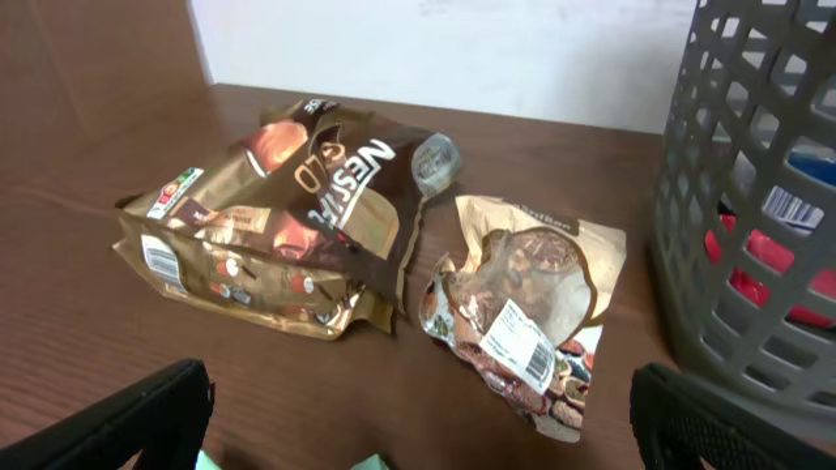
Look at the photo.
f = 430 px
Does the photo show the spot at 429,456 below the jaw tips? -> Yes.
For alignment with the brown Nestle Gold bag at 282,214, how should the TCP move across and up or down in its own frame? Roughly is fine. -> To line the gripper up with the brown Nestle Gold bag at 282,214 in its own frame, it should move 9 centimetres to the left and 4 centimetres down.
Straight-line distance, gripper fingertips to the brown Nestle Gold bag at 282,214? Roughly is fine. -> The brown Nestle Gold bag at 282,214 is 21 centimetres away.
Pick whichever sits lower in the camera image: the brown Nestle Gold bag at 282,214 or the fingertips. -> The fingertips are lower in the camera image.
